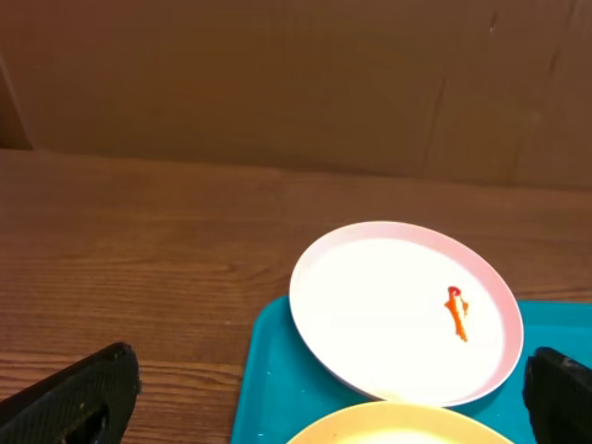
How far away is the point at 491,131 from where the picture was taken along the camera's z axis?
0.567 meters

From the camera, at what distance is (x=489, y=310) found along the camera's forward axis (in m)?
0.321

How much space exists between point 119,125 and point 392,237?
0.455m

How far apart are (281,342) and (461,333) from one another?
0.471 ft

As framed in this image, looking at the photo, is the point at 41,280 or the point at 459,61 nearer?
the point at 41,280

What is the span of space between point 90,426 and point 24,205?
0.486 meters

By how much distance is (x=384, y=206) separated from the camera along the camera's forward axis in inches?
20.61

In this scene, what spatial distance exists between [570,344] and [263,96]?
1.539 ft

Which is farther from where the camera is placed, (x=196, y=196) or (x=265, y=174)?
(x=265, y=174)

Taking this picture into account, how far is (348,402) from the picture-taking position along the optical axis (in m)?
0.270

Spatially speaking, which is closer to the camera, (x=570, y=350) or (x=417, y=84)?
(x=570, y=350)

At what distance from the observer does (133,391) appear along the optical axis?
0.098m

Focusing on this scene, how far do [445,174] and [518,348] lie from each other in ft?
1.224

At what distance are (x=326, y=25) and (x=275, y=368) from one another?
42.4cm

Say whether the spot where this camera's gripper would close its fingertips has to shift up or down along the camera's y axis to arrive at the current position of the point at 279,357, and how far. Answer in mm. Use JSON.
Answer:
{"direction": "down", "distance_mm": 67}

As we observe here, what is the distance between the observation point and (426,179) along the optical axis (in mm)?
607

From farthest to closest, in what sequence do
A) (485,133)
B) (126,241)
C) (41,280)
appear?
(485,133) > (126,241) > (41,280)

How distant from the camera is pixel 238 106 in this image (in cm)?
58.2

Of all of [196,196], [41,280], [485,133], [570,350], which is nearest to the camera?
[570,350]

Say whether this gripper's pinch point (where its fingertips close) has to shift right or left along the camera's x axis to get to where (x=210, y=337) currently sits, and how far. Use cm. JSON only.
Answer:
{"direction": "left", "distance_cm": 7.4}

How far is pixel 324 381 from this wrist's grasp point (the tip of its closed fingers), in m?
0.205

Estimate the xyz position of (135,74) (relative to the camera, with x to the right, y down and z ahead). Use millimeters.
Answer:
(-222, -204, 575)

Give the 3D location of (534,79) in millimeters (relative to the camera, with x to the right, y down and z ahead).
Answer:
(330, -197, 523)

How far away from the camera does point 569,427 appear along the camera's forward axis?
0.245ft

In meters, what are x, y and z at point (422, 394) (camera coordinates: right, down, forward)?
(0.088, 0.120, 0.271)

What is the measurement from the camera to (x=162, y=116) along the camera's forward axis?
1.976 feet

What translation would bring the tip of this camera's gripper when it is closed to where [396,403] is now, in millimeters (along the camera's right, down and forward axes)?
(55, 79, 147)
